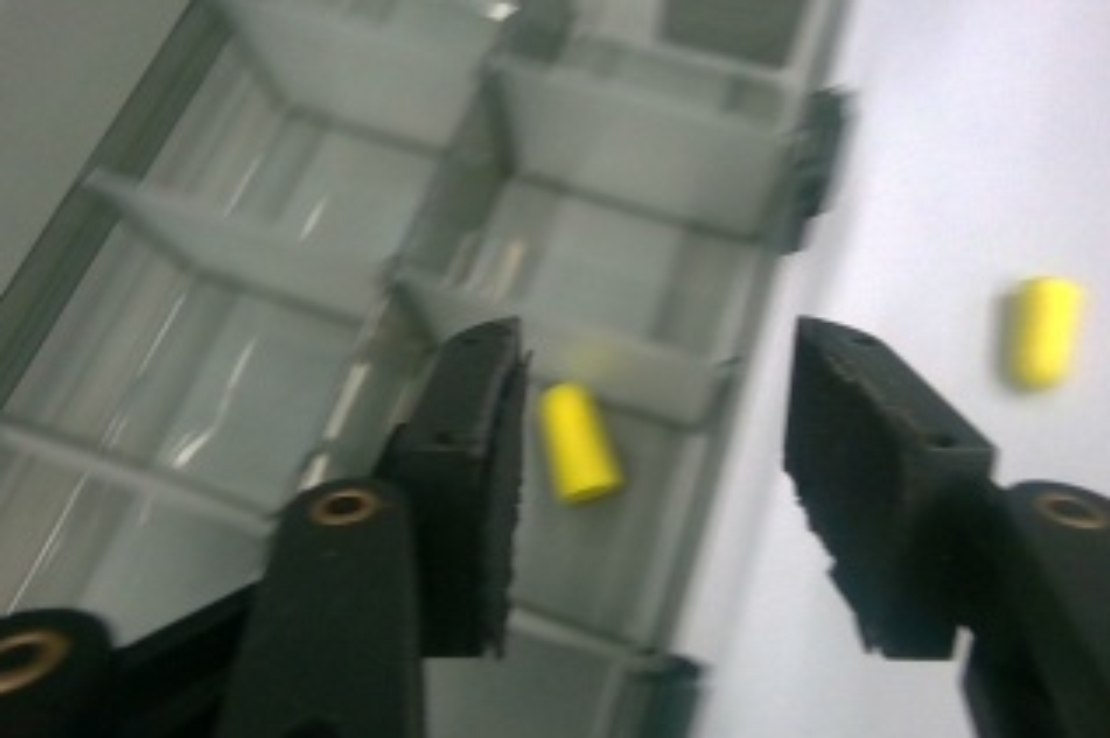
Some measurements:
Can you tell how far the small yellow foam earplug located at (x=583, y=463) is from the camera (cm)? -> 14.9 cm.
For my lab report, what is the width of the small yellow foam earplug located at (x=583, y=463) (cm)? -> 1.2 cm.
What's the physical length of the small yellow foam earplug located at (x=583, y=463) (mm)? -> 24 mm.
